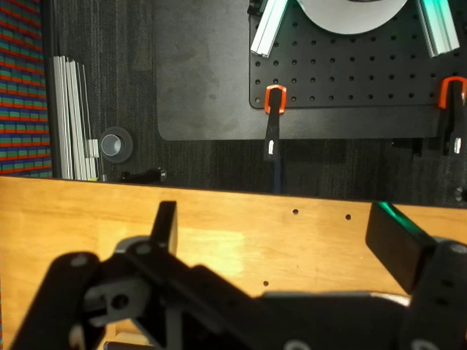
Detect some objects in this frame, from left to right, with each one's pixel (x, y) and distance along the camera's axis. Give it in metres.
1. gray tape roll: [116, 145]; 1.411 m
2. black and orange clamp: [275, 98]; 0.511 m

